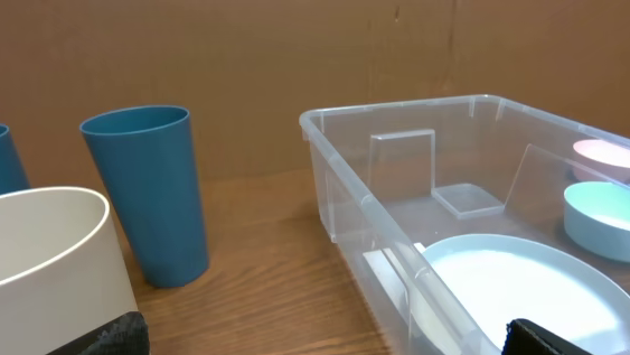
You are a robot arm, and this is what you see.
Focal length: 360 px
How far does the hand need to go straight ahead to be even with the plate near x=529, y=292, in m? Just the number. 0.186
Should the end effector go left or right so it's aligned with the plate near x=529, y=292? right
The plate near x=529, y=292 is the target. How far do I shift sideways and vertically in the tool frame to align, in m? right: 0.180, down: 0.144
